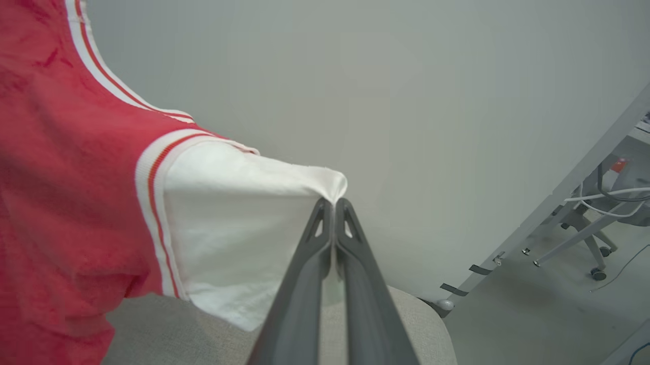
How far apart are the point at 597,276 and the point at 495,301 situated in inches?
35.35

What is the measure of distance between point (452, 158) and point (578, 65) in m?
0.206

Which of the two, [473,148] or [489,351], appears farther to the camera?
[489,351]

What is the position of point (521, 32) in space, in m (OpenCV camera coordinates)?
(0.266, -0.204, 0.322)

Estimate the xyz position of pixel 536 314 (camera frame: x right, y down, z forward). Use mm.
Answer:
(961, 595, 1084)

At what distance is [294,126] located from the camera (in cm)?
51.6

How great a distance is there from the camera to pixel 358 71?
1.371 ft

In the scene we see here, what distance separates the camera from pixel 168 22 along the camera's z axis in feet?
1.582

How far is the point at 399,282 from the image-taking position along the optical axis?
0.664 meters

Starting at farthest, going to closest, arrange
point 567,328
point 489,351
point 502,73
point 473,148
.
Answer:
point 567,328 → point 489,351 → point 473,148 → point 502,73

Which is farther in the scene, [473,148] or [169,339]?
[473,148]

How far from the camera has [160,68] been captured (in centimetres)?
54.6

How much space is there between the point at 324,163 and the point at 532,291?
52.80 inches

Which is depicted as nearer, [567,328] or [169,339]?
[169,339]

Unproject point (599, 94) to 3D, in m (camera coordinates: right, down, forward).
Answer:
(0.385, -0.124, 0.325)

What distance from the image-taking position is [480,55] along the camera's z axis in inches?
13.83

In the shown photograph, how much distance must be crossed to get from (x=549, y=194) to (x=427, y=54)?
31.9 cm

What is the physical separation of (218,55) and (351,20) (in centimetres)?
27.1

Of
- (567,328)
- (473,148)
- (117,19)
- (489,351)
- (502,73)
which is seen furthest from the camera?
(567,328)

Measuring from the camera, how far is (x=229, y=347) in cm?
32.1

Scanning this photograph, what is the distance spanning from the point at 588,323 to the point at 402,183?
1.418m

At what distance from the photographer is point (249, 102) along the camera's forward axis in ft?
1.706

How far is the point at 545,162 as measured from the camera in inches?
15.54
